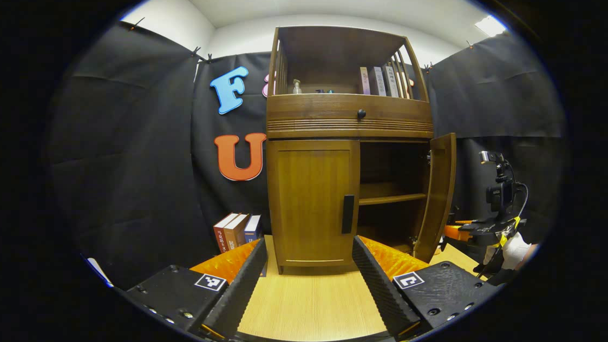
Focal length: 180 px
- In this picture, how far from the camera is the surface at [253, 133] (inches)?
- I'd estimate 36 in.
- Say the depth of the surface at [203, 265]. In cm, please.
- Maybe 9 cm.
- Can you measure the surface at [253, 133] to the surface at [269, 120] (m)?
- I'd say 0.49 m.
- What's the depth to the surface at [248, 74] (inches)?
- 34 in or so.
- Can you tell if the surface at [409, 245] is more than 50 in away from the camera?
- No.
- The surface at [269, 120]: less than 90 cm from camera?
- Yes.
